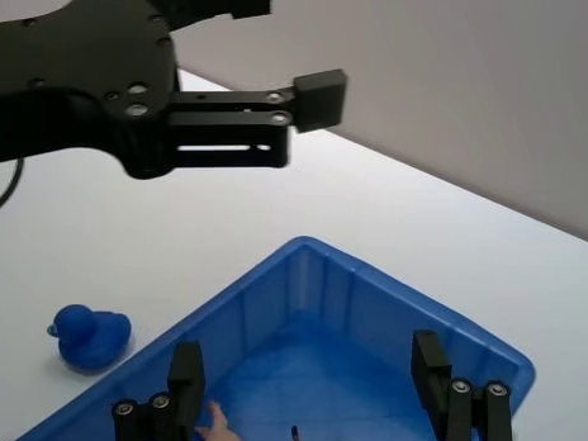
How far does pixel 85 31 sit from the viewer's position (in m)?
0.17

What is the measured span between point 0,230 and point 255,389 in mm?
314

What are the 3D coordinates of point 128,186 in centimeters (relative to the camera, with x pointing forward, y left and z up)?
(54.4, 18.0, 3.7)

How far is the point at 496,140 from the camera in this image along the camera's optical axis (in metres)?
0.51

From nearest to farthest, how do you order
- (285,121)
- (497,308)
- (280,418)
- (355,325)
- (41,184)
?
(285,121) → (280,418) → (355,325) → (497,308) → (41,184)

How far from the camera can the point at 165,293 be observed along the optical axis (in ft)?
1.39

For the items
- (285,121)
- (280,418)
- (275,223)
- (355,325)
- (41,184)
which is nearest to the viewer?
(285,121)

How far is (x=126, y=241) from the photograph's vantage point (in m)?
0.47

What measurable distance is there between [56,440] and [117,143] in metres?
0.18

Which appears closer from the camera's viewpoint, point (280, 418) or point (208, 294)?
point (280, 418)

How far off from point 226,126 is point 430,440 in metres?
0.26

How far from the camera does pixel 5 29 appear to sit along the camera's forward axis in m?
0.17

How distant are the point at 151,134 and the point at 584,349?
375 mm

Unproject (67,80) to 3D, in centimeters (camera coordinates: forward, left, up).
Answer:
(15.2, 6.9, 4.3)

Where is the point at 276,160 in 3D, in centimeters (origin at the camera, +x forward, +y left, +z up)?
(16.5, 0.6, 2.0)

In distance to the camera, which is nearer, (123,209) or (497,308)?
(497,308)

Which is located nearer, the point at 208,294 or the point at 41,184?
the point at 208,294

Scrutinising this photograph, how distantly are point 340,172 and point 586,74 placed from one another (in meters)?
0.25

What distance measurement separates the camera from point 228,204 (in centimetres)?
52.1

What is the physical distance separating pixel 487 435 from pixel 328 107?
0.11 meters

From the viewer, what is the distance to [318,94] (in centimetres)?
16.7

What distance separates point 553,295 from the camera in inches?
16.78

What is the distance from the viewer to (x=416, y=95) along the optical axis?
0.55 metres
